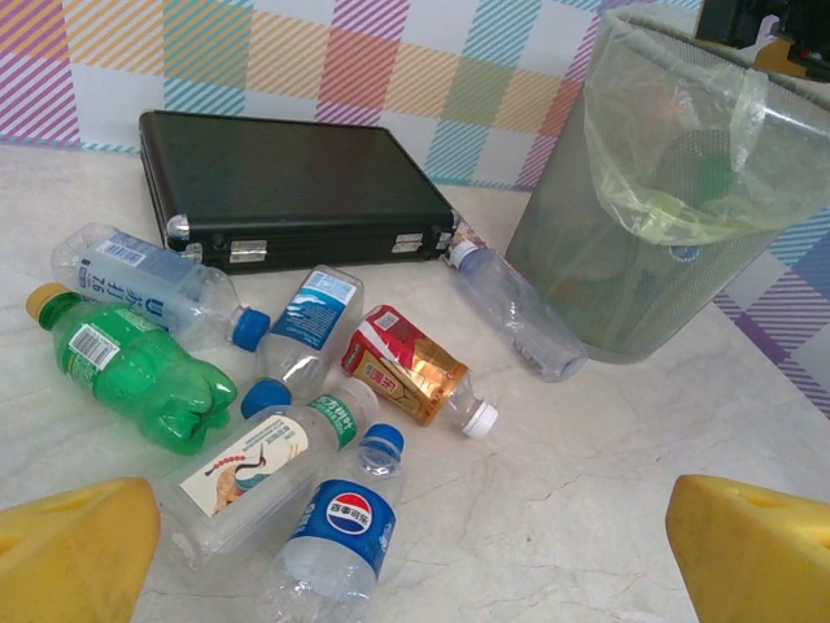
Tapping the white-capped bottle at pixel (226,499) on its right side as the camera sees it: will that move the white-capped bottle at pixel (226,499) away from the white cap at pixel (485,415)?
Answer: yes
If a robot correctly reported which side of the white cap at pixel (485,415) the white-capped bottle at pixel (226,499) is on, what did it report, left or right?
Answer: left
